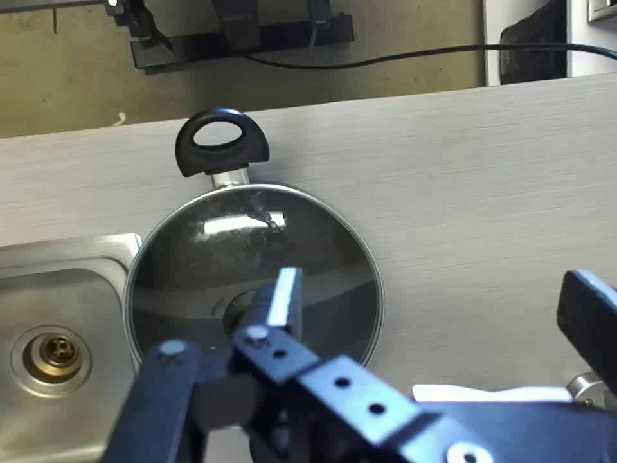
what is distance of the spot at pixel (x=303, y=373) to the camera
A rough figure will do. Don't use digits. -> Ten centimetres.
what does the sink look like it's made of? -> metal
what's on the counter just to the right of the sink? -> a pan with a lid
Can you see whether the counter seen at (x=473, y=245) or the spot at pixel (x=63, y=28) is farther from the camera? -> The spot at pixel (x=63, y=28).
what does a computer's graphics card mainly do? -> it handles drawing the images you see on the screen.
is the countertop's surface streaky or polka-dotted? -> streaky
